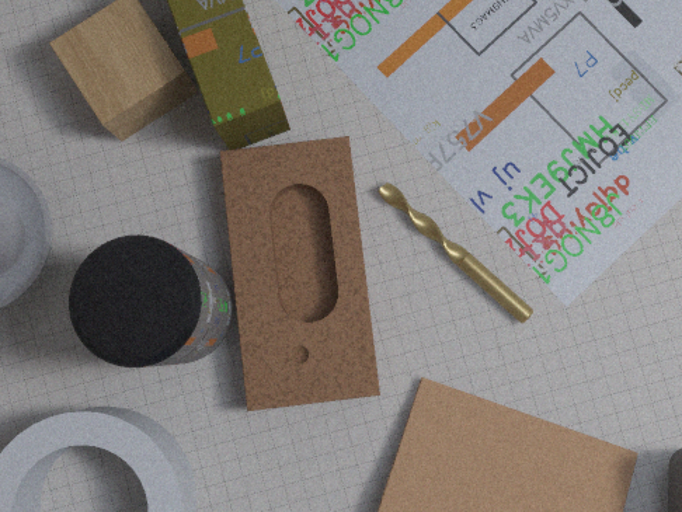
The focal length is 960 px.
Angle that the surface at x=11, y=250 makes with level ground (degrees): 0°
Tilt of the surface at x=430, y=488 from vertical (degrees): 81°
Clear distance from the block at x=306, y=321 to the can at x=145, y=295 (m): 0.005m
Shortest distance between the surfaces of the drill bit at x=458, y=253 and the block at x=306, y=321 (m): 0.014m
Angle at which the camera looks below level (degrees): 84°
